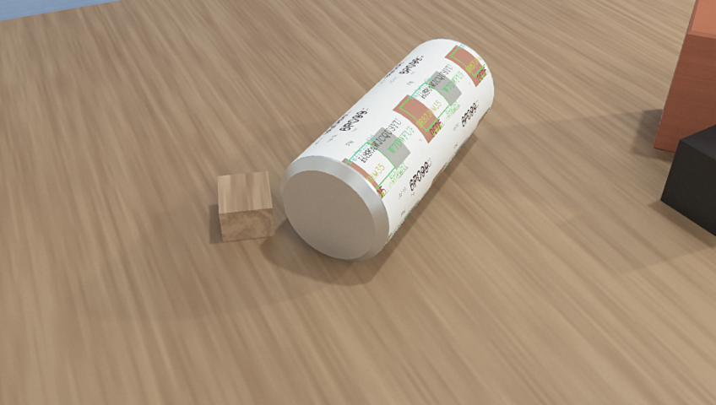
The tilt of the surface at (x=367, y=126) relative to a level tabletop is 3 deg.
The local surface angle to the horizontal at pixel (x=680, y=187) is 90 deg.
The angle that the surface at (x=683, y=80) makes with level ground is 90 deg.
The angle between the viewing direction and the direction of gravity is 52 deg.
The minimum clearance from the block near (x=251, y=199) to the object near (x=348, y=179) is 7 mm.
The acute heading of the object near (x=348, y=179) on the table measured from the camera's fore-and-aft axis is 29 deg.
